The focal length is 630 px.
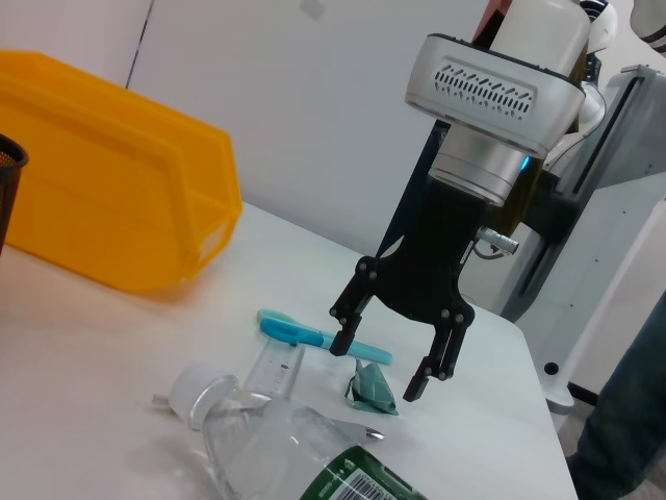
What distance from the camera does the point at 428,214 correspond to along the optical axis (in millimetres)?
401

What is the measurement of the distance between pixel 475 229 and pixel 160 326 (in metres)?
0.226

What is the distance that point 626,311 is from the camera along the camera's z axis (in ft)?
8.174

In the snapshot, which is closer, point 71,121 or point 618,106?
point 71,121

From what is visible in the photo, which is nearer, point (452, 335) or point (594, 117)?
point (452, 335)

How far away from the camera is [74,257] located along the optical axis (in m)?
0.454

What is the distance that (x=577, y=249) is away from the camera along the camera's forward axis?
1.965 metres

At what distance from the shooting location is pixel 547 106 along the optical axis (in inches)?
13.31

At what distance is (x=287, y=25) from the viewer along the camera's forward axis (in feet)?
2.708

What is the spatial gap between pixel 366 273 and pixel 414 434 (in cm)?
11.9

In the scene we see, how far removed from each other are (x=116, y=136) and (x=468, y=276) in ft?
6.629

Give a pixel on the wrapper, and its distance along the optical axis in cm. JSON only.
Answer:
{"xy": [368, 391], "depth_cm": 45.3}

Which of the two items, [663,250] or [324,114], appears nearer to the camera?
[324,114]

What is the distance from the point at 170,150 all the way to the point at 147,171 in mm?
20

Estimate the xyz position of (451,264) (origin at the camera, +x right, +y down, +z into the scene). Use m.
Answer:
(0.080, 0.007, 0.408)

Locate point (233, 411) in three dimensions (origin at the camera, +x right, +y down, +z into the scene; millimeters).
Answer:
(-46, 80, 318)

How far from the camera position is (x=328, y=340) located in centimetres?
52.2

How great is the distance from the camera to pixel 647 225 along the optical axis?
192.0cm
